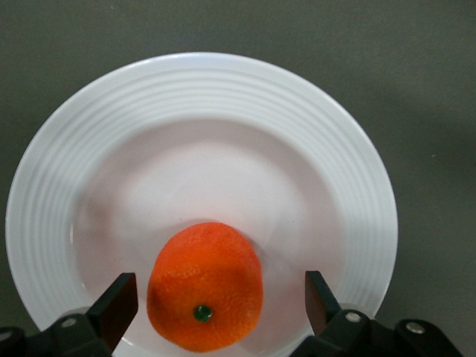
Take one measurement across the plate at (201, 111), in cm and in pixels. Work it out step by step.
Real size ≈ 21.1 cm
Edges: (7, 204), (395, 204)
Size in the image = 395 − 7 = 388 px
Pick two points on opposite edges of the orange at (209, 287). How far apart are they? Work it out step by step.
Real size ≈ 6.0 cm
Edges: (147, 287), (262, 287)
Size in the image = 262 − 147 = 115 px
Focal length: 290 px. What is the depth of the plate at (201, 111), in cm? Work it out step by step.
Depth = focal length × real size ÷ size in the image = 290 × 21.1 ÷ 388 = 15.8 cm
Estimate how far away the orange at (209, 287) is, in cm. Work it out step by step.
Depth = focal length × real size ÷ size in the image = 290 × 6.0 ÷ 115 = 15.1 cm
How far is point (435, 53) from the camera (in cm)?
17.5
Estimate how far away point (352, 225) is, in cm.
17.1
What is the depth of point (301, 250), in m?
0.190
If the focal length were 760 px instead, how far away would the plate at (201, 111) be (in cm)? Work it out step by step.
Depth = focal length × real size ÷ size in the image = 760 × 21.1 ÷ 388 = 41.3 cm
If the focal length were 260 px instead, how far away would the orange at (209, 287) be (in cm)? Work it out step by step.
Depth = focal length × real size ÷ size in the image = 260 × 6.0 ÷ 115 = 13.6 cm
